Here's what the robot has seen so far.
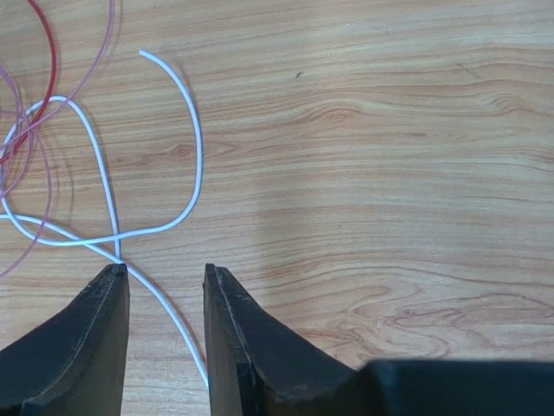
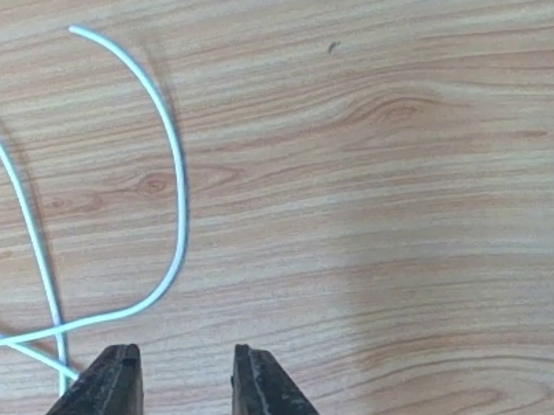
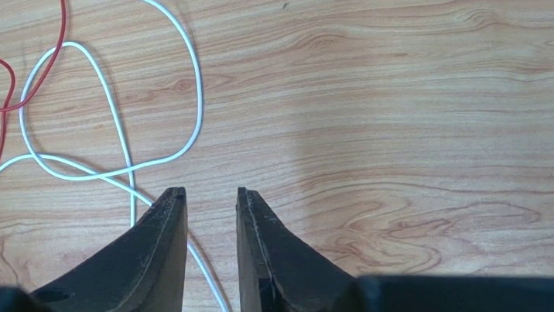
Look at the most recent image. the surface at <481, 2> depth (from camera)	7.7 in
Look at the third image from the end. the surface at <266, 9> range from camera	9.0 in
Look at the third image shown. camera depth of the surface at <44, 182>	9.5 in
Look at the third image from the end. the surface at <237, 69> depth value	9.0 in
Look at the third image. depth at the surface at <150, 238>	3.9 in
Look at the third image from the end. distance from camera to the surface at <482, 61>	8.6 in
